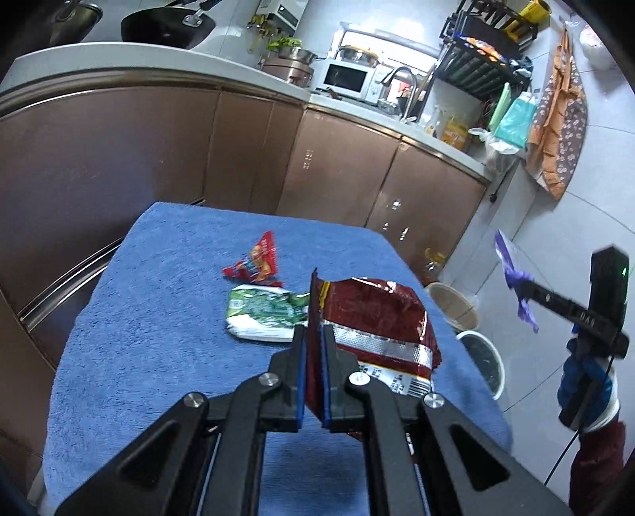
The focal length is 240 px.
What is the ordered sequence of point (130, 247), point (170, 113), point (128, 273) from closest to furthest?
point (128, 273)
point (130, 247)
point (170, 113)

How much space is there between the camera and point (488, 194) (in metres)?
0.845

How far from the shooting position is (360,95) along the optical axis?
1248 mm

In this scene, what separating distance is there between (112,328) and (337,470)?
295mm

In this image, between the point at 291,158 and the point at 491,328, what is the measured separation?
1153 millimetres

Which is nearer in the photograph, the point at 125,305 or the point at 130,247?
the point at 125,305

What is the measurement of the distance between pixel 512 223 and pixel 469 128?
2.618ft

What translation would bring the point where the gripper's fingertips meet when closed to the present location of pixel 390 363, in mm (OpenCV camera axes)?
(42, 18, -9)

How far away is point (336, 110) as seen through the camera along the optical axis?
3.009 ft

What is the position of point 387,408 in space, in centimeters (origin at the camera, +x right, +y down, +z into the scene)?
(2.2, 4.2, 6.2)

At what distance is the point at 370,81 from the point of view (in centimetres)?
117.4

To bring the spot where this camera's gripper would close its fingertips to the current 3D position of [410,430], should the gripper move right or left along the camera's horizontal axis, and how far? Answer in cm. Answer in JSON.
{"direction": "right", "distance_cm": 3.2}

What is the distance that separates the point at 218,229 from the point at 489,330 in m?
0.972

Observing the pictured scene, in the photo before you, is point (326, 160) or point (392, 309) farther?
point (326, 160)

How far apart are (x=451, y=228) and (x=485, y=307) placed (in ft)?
1.323

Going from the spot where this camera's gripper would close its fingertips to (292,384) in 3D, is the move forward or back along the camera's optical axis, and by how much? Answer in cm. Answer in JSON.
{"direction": "back", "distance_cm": 5.6}

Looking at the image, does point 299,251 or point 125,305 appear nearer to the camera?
point 125,305

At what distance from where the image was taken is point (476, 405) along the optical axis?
0.889 ft

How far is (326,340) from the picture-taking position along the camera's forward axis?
0.328ft

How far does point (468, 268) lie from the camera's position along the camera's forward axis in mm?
910

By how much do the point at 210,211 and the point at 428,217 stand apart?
0.941m

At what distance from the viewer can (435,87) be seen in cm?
109.6

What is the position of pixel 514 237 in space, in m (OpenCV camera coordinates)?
(0.837, -0.123, 0.760)

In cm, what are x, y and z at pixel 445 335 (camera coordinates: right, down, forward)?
(23.8, 12.4, 38.5)

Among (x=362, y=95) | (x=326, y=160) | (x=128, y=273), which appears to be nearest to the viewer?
(x=128, y=273)

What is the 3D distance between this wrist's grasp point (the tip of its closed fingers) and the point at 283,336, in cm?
15.9

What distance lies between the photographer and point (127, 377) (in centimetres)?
18.0
